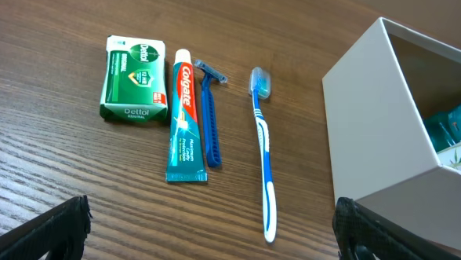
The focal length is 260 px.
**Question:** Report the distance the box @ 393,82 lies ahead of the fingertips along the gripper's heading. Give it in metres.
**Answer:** around 0.138 m

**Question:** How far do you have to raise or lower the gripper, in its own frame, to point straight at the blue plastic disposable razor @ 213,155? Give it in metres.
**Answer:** 0.057 m down

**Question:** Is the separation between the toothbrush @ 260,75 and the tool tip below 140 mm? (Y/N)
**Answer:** N

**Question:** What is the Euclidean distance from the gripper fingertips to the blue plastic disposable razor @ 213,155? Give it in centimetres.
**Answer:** around 13.4 cm

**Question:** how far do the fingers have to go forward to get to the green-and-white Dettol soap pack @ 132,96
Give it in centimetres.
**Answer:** around 13.1 cm

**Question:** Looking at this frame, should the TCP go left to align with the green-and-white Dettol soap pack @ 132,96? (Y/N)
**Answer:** Y

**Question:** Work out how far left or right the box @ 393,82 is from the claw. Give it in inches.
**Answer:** 6.1 in right

